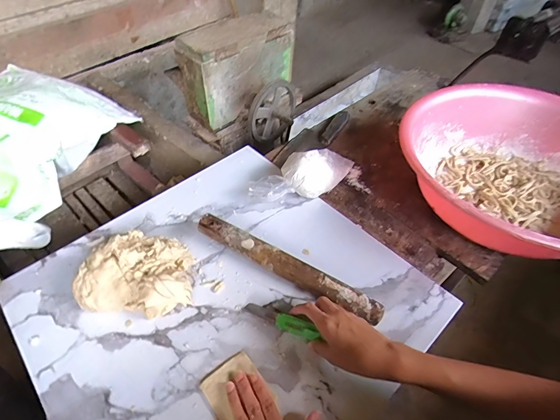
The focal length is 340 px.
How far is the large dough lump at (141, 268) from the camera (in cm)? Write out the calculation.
Endpoints: (72, 281), (193, 281)
Physical size: about 17.6 cm
Size in the image = 193 - 72 = 121 px
Distance = focal length * physical size / size in the image = 340 * 17.6 / 121 = 49.5 cm
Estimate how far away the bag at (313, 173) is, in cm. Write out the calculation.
Endpoints: (280, 169), (351, 169)
Physical size: about 13.1 cm
Size in the image = 351 - 280 = 71 px
Distance = focal length * physical size / size in the image = 340 * 13.1 / 71 = 62.7 cm
